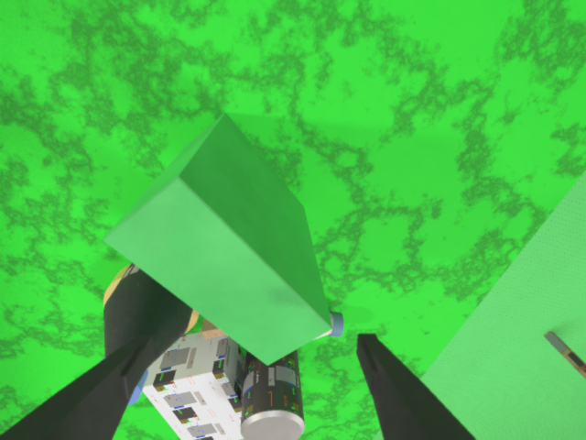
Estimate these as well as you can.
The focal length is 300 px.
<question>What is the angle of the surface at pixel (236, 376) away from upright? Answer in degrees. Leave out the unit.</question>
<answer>0</answer>
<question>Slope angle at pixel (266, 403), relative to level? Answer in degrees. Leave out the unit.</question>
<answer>90</answer>
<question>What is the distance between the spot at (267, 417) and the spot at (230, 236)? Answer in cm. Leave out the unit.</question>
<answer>27</answer>
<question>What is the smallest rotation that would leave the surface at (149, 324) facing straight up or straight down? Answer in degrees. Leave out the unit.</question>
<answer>65</answer>
